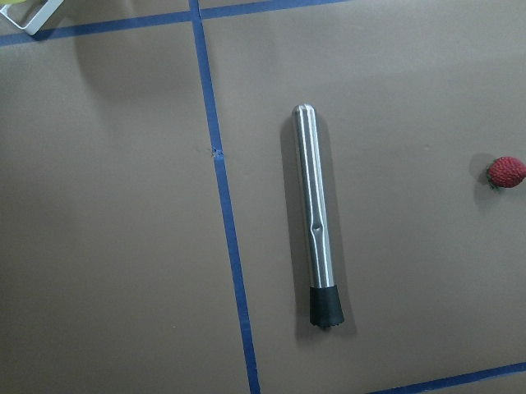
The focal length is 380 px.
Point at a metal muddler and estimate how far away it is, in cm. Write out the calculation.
Position in the image: (325, 308)
Opposite edges: (297, 106), (327, 325)
Span in pixels = sqrt((327 - 297)^2 + (325 - 106)^2) = 221 px
Real span ≈ 20.5 cm
Distance = focal length * real span / span in pixels = 380 * 20.5 / 221 = 35.2 cm
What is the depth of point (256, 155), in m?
0.370
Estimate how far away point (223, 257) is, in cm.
36.9
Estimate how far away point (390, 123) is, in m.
0.379
